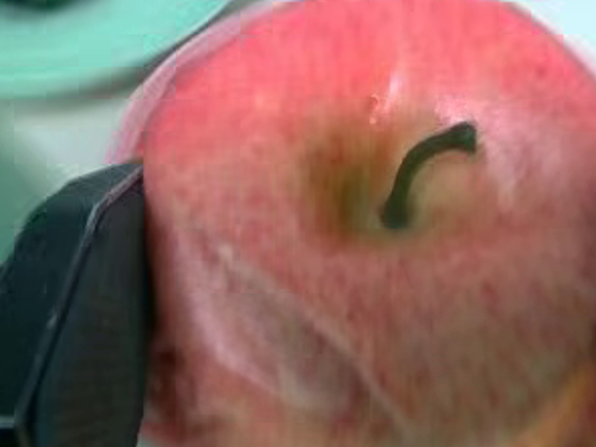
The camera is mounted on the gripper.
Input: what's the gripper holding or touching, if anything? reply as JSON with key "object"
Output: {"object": "apple"}
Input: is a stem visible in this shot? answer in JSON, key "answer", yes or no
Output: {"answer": "yes"}
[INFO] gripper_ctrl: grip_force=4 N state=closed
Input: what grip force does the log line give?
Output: 4 N
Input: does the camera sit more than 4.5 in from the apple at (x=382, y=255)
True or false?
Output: false
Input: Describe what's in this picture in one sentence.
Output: A close-up of a reddish-pink apple with a dark curved stem, with a black gripper finger against its left side and a blurry pale green object in the top left corner.
